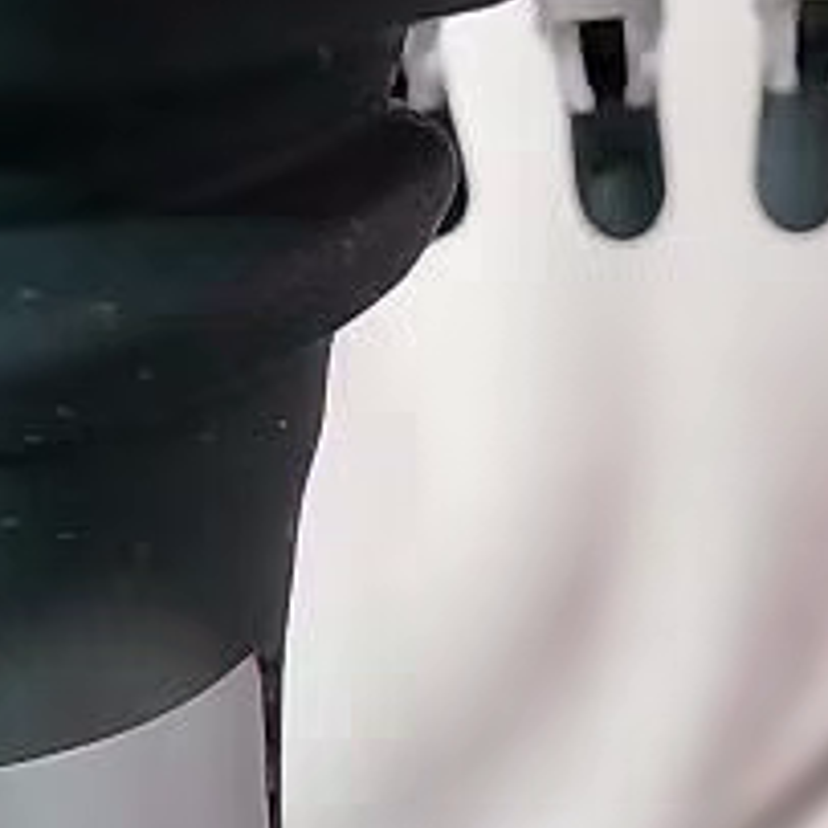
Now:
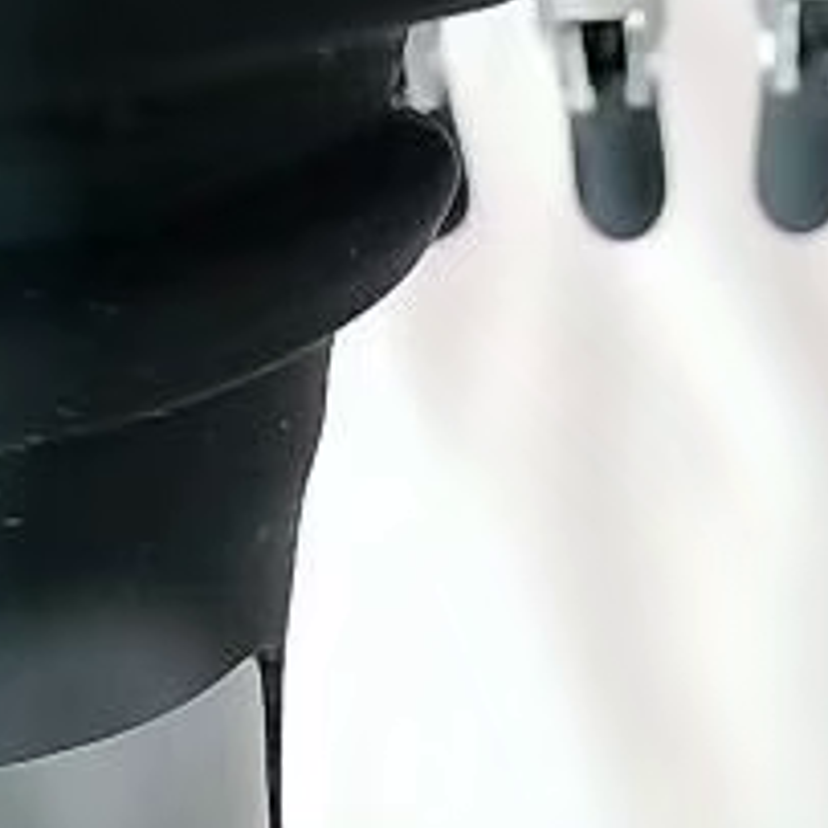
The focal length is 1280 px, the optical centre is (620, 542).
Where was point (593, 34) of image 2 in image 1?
on the gripper
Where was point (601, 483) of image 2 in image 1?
out of view
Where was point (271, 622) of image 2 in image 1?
on the gripper
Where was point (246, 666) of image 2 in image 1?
on the gripper
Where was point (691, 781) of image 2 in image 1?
out of view
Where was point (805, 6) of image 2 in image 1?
on the gripper
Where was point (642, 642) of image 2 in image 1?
out of view
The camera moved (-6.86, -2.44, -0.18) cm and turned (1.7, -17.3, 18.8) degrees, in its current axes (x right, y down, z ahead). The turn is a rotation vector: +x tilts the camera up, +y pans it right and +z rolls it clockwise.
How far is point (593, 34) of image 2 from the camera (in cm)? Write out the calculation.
In image 1: it moves with the camera, so can't triangulate
Depth by eye: about 13.7 cm
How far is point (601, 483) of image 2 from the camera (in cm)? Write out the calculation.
In image 1: out of view, so can't triangulate
Depth by eye: about 27.2 cm
